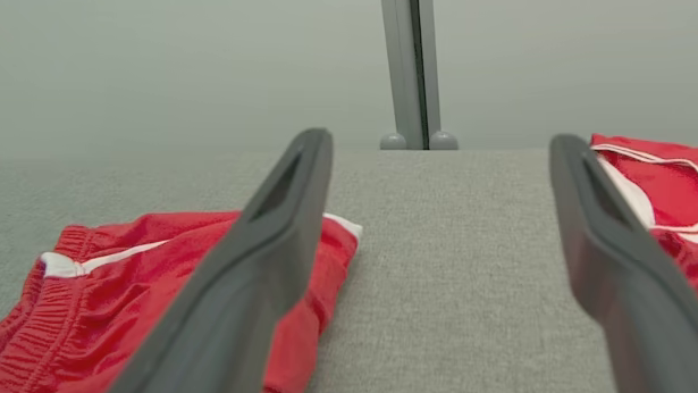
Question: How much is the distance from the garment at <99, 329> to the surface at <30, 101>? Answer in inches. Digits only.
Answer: 31.0

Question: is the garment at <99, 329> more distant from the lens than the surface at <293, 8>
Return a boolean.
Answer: False

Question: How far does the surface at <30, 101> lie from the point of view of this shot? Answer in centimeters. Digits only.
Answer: 93.2

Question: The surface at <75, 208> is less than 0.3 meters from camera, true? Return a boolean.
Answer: False

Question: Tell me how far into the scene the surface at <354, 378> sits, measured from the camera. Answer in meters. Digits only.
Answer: 0.271

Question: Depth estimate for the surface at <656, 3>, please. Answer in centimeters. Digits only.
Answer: 60.4

